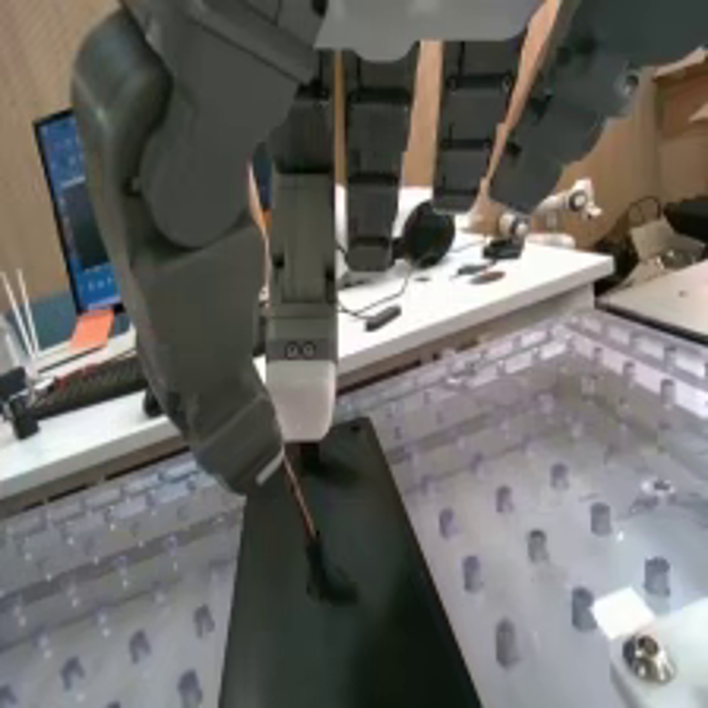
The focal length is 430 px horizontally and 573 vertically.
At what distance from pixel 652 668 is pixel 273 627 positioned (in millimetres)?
105

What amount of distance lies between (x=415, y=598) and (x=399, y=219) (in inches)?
35.15

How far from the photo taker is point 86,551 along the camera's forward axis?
0.227 meters

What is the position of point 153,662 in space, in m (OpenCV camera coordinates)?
(-0.074, 0.084, 0.154)

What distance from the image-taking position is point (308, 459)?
0.217m

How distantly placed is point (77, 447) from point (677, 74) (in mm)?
3208

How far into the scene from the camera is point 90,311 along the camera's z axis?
902 mm

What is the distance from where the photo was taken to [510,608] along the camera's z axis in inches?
5.29

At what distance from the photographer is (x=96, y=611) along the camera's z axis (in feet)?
0.609

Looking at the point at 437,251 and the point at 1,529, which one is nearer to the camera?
the point at 1,529

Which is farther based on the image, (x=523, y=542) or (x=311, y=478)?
(x=311, y=478)

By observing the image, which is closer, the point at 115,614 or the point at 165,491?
the point at 115,614

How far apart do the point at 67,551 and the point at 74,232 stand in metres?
0.830

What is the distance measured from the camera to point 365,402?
28.6 centimetres

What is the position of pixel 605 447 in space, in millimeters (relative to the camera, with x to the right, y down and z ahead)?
(106, 31, 186)

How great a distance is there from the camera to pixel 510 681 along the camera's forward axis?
117 millimetres

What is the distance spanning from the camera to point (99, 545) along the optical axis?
0.748 ft

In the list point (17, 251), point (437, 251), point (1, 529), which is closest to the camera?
point (1, 529)

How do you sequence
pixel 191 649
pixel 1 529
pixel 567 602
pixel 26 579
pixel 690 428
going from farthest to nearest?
pixel 1 529
pixel 26 579
pixel 690 428
pixel 191 649
pixel 567 602

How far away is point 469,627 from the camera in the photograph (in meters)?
0.133

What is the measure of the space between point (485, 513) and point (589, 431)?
65 millimetres

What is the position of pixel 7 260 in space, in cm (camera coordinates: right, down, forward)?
(-193.5, -38.0, 236.9)

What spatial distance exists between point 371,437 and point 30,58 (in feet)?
9.805
